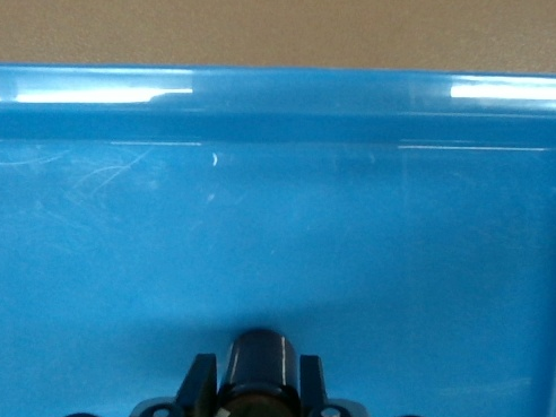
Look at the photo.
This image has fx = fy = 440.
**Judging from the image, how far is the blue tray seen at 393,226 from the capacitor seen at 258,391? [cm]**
About 8.5 centimetres.

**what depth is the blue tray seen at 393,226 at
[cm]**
About 17.7 centimetres.

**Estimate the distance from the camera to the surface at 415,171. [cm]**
About 17.4 centimetres.

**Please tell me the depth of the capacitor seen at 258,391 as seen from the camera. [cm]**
About 13.3 centimetres.

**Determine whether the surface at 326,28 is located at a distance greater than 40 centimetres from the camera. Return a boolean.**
False

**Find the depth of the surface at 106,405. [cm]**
About 18.6 centimetres.

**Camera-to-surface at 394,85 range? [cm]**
About 13.6 centimetres.

